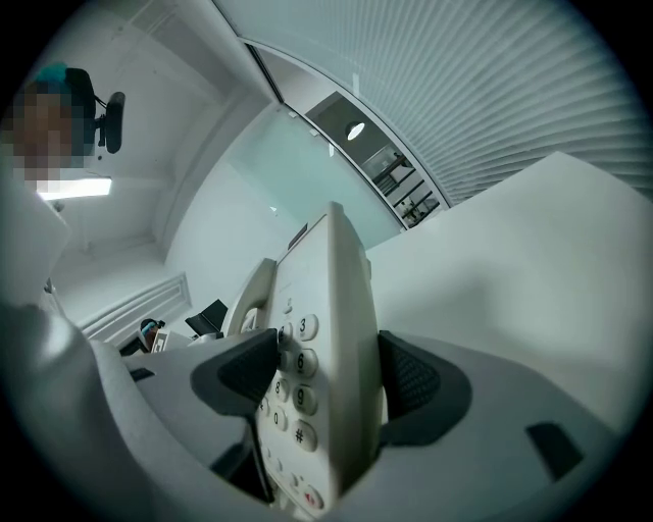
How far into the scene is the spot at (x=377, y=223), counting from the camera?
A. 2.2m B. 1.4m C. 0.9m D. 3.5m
B
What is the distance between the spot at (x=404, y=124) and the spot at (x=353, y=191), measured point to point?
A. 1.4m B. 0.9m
B
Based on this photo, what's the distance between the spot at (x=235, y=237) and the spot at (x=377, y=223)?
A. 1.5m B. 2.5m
A
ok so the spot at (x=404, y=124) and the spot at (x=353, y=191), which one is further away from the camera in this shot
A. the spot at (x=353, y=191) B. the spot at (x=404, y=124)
A
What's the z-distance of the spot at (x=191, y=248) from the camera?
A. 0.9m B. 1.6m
B
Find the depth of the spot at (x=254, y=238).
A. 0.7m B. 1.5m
B
